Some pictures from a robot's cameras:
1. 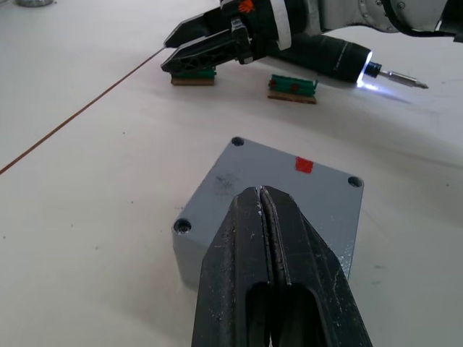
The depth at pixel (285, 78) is 29.0 centimetres.
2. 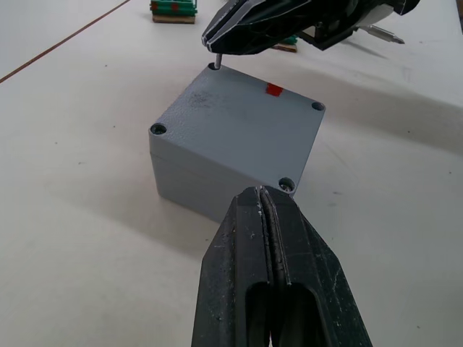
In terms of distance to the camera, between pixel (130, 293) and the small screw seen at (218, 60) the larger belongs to the small screw seen at (218, 60).
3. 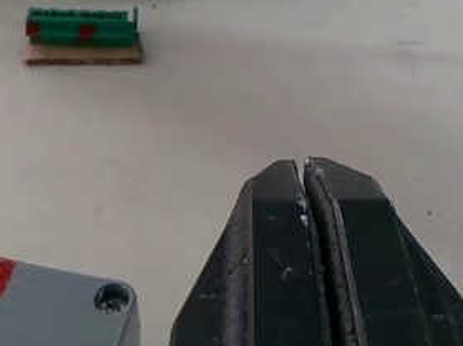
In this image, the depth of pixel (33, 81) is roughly 27.5 centimetres.
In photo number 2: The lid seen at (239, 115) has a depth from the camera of 15.2 centimetres.
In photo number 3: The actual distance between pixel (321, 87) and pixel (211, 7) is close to 7.5 centimetres.
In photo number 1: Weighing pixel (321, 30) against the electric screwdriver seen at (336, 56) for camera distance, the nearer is pixel (321, 30).
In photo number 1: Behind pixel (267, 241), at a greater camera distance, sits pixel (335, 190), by 7.9 centimetres.
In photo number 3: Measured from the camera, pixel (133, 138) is 25.6 centimetres away.
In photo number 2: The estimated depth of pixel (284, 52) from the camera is 29.5 centimetres.
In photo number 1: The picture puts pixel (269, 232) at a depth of 7.1 centimetres.
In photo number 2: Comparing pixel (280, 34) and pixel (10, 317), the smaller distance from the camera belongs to pixel (10, 317).
